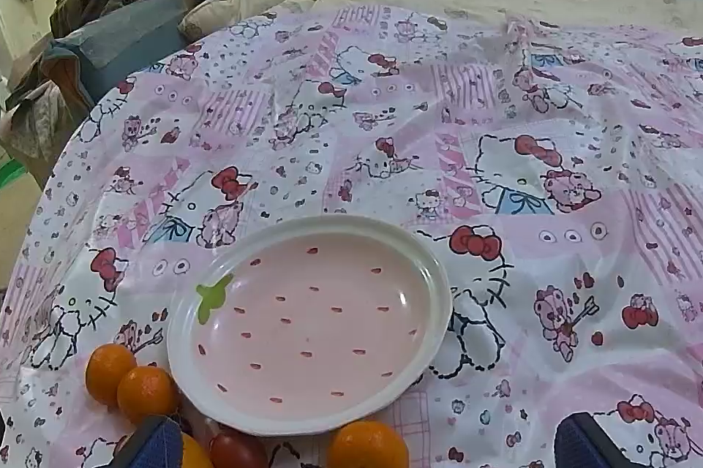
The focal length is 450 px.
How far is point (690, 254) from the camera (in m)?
0.293
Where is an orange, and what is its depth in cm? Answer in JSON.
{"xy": [365, 455], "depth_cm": 21.7}
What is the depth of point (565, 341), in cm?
28.4
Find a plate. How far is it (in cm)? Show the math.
Pixel: (316, 319)
Edge pixels: (174, 378), (444, 272)
Apparent size = sqrt((444 - 174)^2 + (378 - 272)^2) = 290 px
Actual size ≈ 19.5 cm
Depth = focal length * actual size / apparent size = 450 * 19.5 / 290 = 30.3 cm
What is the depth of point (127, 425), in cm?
27.4
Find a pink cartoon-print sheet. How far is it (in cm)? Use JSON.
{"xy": [658, 254], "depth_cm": 30.2}
